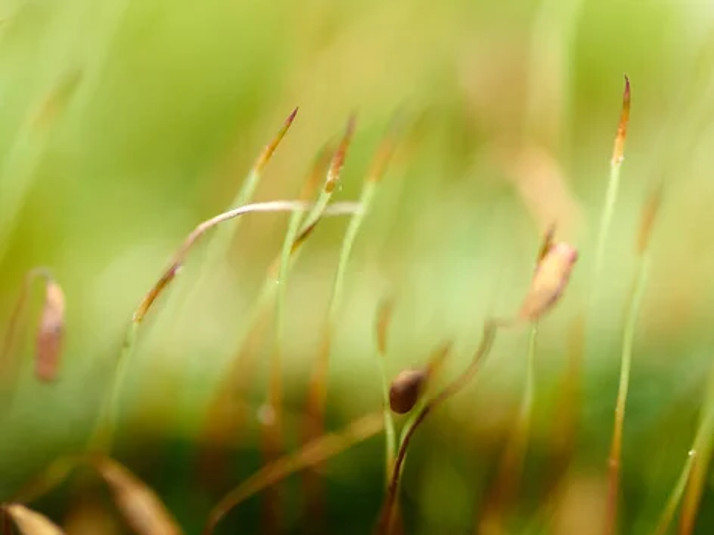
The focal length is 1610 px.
Input: Let me know the depth of the thin green stem at pixel 620,408.
Output: Somewhere near 3.7 centimeters.
Input: Tell me how far into the scene the hairlike stalk at pixel 280,295 sits, measured from the camera.
Output: 3.8 centimeters.
Input: Range to the dark brown capsule at pixel 50,333?
Output: Its depth is about 3.7 centimeters.
Input: How far apart, point to point, are the brown capsule at pixel 142,513 and the thin green stem at pixel 620,408?
Output: The distance is about 1.2 centimeters.
